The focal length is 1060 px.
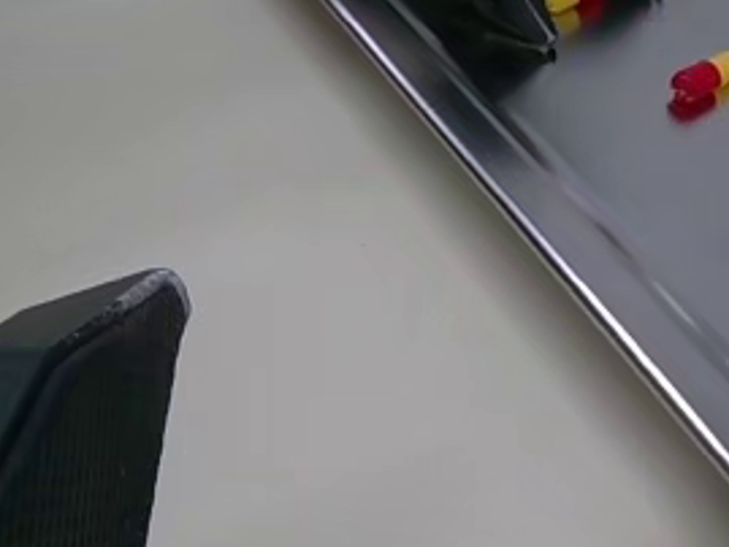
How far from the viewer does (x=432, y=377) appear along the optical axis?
20.2 centimetres

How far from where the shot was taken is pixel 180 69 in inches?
10.80

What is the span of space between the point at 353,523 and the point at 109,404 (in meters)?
0.107

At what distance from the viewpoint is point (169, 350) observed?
0.333 feet

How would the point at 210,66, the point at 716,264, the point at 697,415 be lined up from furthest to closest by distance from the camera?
the point at 210,66 → the point at 716,264 → the point at 697,415

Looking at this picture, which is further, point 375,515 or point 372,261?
point 372,261

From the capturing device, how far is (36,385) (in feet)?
0.241

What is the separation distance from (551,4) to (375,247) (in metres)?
0.088

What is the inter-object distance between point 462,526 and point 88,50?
0.559 ft

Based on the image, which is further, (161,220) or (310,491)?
(161,220)

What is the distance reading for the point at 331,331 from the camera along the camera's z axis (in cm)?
21.2

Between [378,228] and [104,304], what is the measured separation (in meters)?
0.141

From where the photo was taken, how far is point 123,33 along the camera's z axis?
28.7cm

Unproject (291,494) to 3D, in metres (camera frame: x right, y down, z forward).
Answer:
(-0.012, 0.039, 0.189)

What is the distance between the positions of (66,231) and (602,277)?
12.2cm

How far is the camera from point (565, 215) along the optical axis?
0.196 meters

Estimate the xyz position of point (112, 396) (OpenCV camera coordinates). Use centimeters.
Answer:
(-1.9, 0.9, 8.5)

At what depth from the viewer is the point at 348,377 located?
8.05 inches

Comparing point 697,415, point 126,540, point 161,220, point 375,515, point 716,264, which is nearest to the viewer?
point 126,540

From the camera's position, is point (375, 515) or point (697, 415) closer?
point (697, 415)

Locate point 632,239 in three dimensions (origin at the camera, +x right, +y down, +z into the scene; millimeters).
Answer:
(56, -7, 218)

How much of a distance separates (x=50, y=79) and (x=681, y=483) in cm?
18.7

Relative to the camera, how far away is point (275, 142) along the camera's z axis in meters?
0.251
